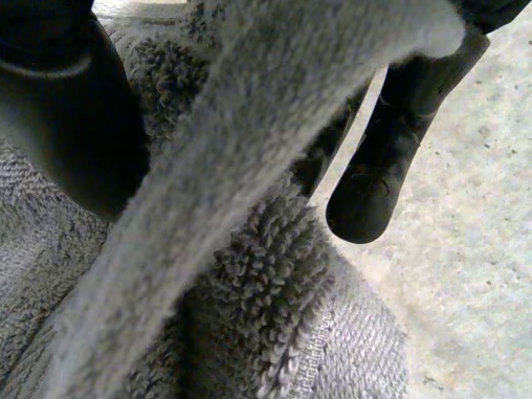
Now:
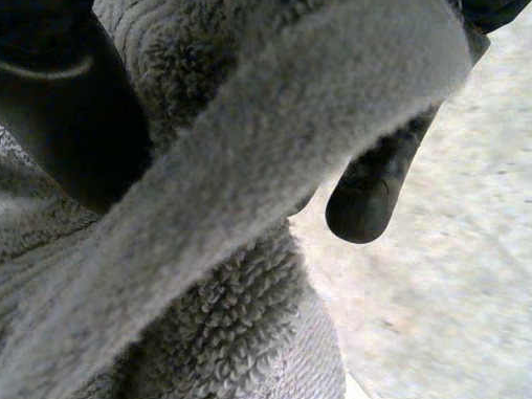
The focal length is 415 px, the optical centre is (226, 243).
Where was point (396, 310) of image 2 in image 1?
[438, 364]
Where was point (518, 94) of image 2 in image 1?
out of view
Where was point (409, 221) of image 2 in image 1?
[448, 268]
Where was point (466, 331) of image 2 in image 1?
[519, 389]
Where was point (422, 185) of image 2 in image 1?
[461, 231]
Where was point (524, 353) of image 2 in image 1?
out of view
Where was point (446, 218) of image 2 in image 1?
[489, 265]
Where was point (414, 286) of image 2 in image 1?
[457, 338]
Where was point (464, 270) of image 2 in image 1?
[512, 321]
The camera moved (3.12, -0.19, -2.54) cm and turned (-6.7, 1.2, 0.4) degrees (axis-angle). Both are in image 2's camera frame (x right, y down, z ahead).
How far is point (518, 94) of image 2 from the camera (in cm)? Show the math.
Same point in image 1: out of view, so can't triangulate
Depth ≈ 53.9 cm
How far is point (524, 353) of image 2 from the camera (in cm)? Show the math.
Same point in image 1: out of view, so can't triangulate
Depth ≈ 57.3 cm
